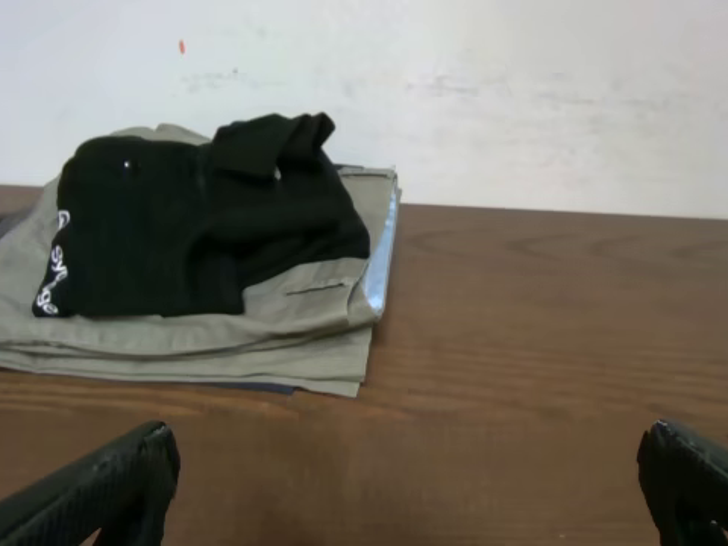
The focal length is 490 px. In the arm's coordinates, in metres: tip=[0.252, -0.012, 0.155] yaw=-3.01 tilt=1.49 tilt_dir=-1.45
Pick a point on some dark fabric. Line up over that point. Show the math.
Dark fabric: pixel (190, 220)
Where the gripper would land: below the image
Gap right in the image ≈ -0.144 m
Gap up in the image ≈ 0.244 m
Image right, in the arm's axes = (cos(yaw), sin(yaw)) = (cos(-3.01), sin(-3.01)) = (-0.991, -0.131)
Image up, in the arm's axes = (-sin(yaw), cos(yaw)) = (0.131, -0.991)
Move = gap right × image right + gap up × image up = -0.144 × (-0.991, -0.131) + 0.244 × (0.131, -0.991) = (0.175, -0.223) m
New position = tip + move = (0.252, -0.012) + (0.175, -0.223) = (0.427, -0.235) m
Distance to move = √(0.175² + (-0.223)²) = 0.283 m
Already lined up (within 0.02 m)? 0.283 ≥ 0.02, so no
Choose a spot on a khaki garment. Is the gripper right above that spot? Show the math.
Khaki garment: pixel (278, 343)
Where the gripper would land: below the image
Gap right in the image ≈ -0.074 m
Gap up in the image ≈ 0.189 m
Image right, in the arm's axes = (cos(yaw), sin(yaw)) = (cos(-3.01), sin(-3.01)) = (-0.991, -0.131)
Image up, in the arm's axes = (-sin(yaw), cos(yaw)) = (0.131, -0.991)
Move = gap right × image right + gap up × image up = -0.074 × (-0.991, -0.131) + 0.189 × (0.131, -0.991) = (0.098, -0.178) m
New position = tip + move = (0.252, -0.012) + (0.098, -0.178) = (0.350, -0.190) m
Distance to move = √(0.098² + (-0.178)²) = 0.203 m
Lined up (within 0.02 m)? 0.203 ≥ 0.02, so no
